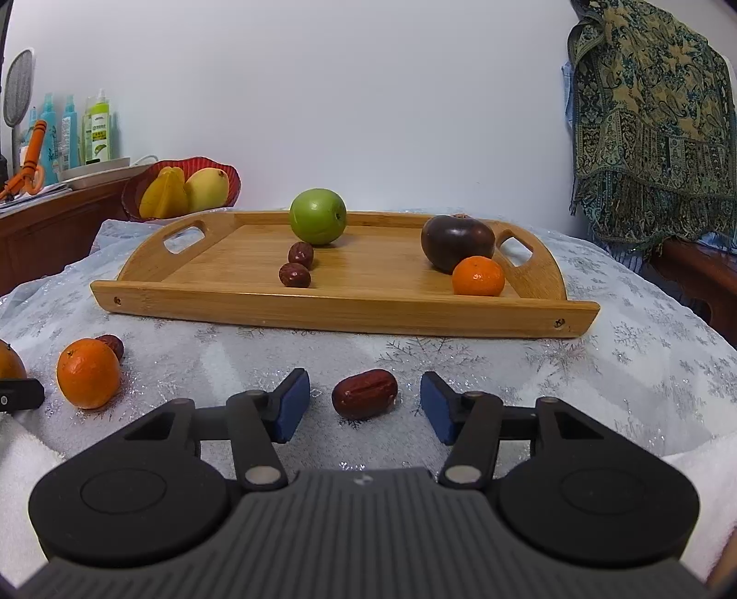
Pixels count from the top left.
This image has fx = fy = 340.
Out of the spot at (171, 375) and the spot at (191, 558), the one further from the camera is the spot at (171, 375).
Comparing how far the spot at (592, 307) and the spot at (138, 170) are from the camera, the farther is the spot at (138, 170).
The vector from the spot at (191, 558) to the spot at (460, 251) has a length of 10.5 inches.
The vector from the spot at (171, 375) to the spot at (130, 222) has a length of 15.4 inches.
